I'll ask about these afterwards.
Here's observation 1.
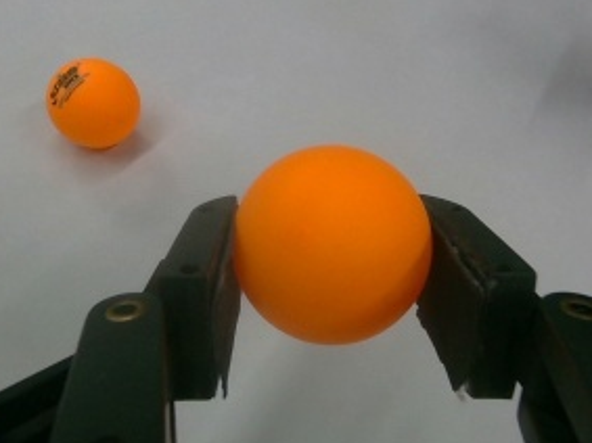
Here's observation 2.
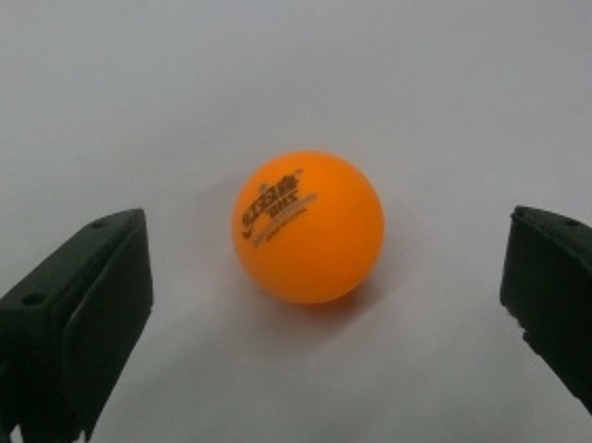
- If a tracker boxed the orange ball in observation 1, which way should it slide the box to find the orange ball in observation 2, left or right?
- Right.
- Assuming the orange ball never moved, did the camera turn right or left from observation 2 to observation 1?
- Right.
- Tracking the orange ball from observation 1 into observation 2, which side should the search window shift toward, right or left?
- Right.
